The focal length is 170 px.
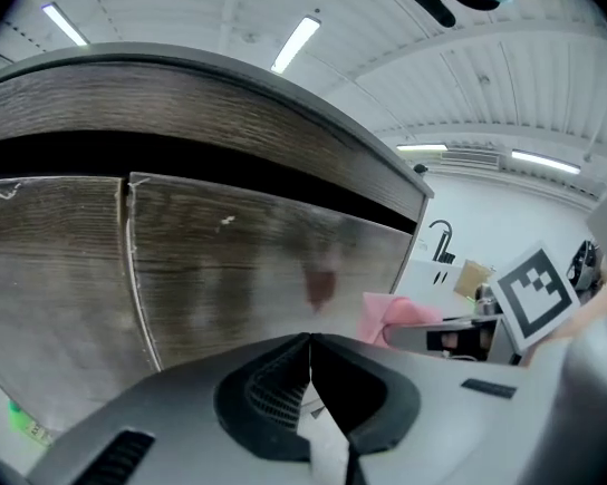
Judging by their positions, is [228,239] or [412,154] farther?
[412,154]

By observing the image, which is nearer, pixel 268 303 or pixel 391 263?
pixel 268 303

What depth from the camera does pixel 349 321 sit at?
26.2 cm

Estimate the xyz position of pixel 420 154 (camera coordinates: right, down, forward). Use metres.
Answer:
(3.029, -2.361, 3.691)

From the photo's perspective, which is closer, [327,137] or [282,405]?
[282,405]

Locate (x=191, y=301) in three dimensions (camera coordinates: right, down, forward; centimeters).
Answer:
(-9.7, 5.0, 12.6)

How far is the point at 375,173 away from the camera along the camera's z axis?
0.179 metres

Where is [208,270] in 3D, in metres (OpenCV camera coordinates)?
(-0.078, 0.022, 0.127)

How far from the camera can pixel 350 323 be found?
0.267 metres

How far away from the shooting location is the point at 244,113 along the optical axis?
0.330ft

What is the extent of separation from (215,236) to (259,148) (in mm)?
74

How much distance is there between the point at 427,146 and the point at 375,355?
4.336 meters

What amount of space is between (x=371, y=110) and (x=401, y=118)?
631 mm

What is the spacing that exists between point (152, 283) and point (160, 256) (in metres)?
0.025

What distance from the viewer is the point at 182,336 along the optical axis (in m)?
0.129

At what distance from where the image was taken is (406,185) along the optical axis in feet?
0.717

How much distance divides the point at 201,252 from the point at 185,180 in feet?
0.180

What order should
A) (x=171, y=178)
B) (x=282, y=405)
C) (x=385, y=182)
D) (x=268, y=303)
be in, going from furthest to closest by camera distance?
(x=385, y=182)
(x=268, y=303)
(x=171, y=178)
(x=282, y=405)

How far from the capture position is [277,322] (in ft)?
0.596

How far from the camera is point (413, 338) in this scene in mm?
139

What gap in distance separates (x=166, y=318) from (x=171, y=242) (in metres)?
0.071

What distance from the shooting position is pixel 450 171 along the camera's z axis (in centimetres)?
317.9

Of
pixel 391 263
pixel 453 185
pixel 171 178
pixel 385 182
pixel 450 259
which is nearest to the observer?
pixel 171 178
